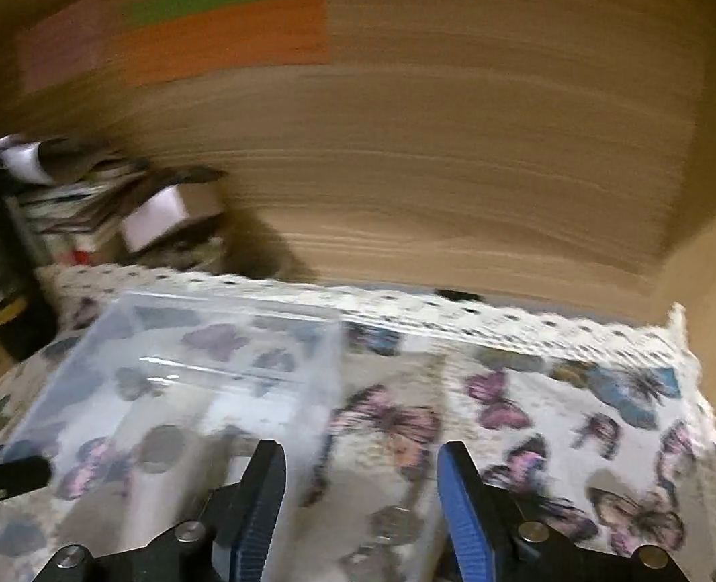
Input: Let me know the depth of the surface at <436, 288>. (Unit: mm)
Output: 409mm
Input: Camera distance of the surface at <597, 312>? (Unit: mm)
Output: 374mm
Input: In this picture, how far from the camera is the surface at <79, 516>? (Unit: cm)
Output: 19.3cm
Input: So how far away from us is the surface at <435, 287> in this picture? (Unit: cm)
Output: 40.9cm
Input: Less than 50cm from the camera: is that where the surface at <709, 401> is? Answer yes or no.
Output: yes
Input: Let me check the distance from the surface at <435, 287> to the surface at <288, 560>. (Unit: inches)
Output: 11.5in
